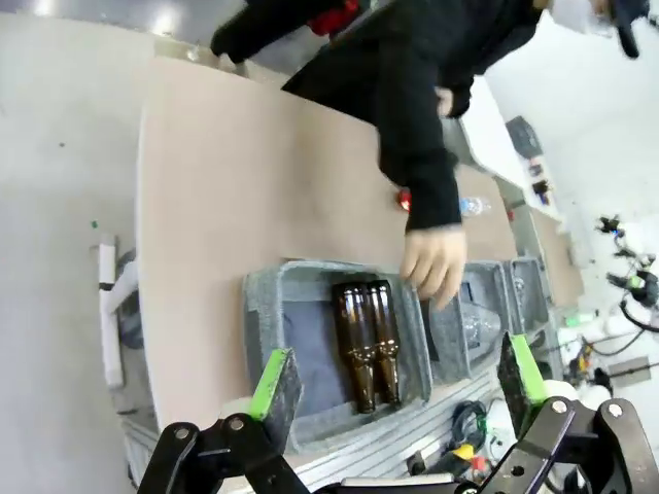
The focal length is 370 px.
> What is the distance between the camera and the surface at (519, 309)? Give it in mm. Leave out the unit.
863
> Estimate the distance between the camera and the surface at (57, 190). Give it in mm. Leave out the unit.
1043
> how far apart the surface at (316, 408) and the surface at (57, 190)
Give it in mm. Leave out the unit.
1165
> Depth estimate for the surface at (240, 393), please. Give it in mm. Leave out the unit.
422
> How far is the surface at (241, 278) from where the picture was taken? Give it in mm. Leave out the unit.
473
